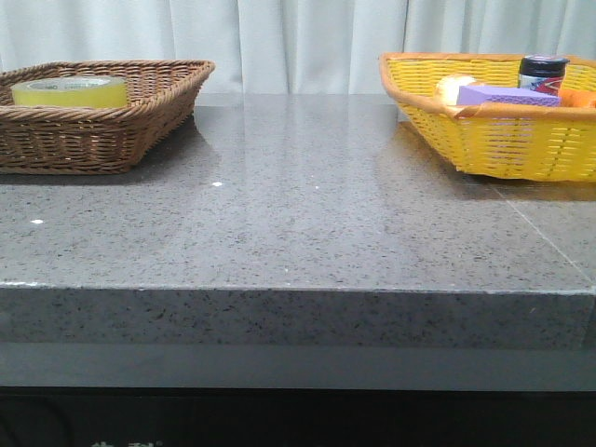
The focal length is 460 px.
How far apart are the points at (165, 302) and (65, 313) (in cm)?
5.8
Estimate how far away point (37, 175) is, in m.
0.41
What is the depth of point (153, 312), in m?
0.26
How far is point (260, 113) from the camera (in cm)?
84.7
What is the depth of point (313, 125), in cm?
85.6
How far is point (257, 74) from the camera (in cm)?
81.8
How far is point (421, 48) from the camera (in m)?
0.80
